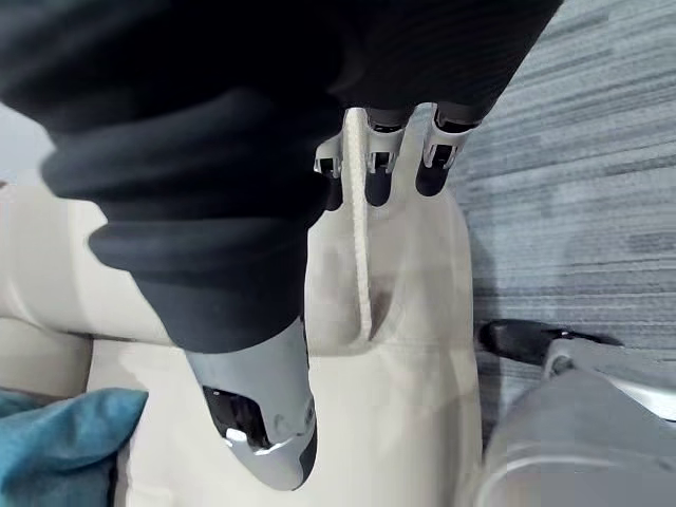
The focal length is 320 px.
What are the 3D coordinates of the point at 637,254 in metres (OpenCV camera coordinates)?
(0.501, -0.019, 0.513)

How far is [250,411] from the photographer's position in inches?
2.85

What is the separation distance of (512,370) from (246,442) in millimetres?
618

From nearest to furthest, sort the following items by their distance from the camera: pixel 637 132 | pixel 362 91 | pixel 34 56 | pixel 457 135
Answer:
pixel 34 56 → pixel 362 91 → pixel 457 135 → pixel 637 132

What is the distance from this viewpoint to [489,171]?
64.2cm

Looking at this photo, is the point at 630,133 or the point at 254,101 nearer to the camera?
the point at 254,101

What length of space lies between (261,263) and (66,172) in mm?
32

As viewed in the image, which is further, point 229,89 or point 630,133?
point 630,133

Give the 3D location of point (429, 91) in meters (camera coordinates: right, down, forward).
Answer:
(0.023, -0.040, 0.073)

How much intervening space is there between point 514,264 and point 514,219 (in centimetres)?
8.8

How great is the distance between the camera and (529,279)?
581 millimetres

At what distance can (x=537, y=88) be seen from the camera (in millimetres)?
625

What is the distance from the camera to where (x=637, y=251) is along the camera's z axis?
51.3 centimetres

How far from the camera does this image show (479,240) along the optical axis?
2.072ft

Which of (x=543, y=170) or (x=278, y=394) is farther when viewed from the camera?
(x=543, y=170)

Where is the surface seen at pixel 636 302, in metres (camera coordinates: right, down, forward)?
(0.492, 0.059, 0.505)

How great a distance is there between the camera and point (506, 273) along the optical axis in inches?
23.63

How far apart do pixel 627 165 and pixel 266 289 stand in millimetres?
723

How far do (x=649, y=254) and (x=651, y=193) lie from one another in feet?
0.328

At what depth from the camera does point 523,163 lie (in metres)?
0.615

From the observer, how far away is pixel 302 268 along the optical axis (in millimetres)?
68

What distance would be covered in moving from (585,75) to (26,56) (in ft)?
2.710

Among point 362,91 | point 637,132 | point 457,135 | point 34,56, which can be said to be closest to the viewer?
point 34,56
